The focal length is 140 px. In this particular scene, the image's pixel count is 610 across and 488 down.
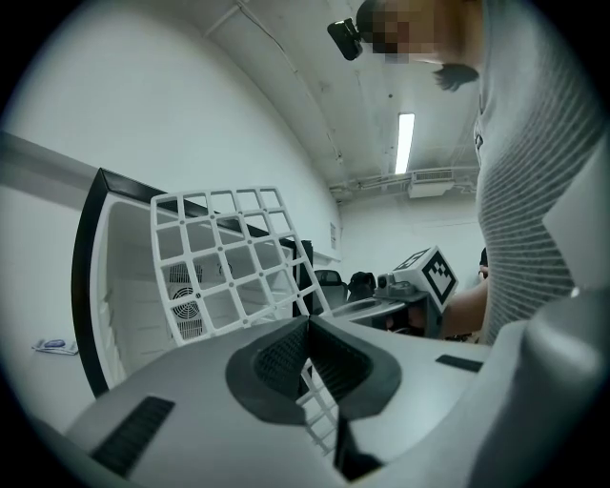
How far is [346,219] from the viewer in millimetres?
3319

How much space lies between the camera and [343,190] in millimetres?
2927

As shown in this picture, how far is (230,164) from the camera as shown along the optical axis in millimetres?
833

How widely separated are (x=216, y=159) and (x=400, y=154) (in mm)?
2213

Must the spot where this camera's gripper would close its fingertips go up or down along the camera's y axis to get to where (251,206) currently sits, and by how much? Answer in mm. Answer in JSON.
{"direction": "up", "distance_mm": 336}

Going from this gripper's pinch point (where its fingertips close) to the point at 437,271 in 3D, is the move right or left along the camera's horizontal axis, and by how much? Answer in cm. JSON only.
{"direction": "right", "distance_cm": 15.6}

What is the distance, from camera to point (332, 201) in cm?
296.6

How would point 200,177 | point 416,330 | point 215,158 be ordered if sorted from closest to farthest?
1. point 416,330
2. point 200,177
3. point 215,158

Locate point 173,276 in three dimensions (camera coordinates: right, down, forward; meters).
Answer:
(-0.315, 0.075, 0.272)

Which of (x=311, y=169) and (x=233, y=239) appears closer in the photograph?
(x=233, y=239)

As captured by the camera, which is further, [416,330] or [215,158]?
[215,158]

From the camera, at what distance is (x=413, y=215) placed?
2.671 meters

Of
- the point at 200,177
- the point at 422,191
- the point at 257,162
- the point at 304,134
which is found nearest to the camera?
the point at 200,177

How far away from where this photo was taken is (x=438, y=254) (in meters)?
0.149

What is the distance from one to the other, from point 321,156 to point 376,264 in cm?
232.9

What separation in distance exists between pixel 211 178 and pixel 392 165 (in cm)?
288.1

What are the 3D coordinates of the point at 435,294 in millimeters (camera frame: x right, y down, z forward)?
(154, 57, 132)

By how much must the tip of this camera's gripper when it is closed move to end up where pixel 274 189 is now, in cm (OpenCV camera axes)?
(-5.1, -13.2, 8.1)

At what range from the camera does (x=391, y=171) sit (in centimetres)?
239.1

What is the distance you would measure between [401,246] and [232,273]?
318.2 cm

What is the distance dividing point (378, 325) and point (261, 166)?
51.87 inches

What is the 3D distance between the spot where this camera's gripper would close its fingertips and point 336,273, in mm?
1450

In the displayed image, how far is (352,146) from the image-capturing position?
6.607 ft

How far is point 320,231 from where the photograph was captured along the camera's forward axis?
2174mm

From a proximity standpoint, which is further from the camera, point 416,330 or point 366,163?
point 366,163

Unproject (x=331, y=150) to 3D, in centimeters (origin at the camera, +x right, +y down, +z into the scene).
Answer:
(40.5, -148.7, 198.0)

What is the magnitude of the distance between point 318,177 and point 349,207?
1309 mm
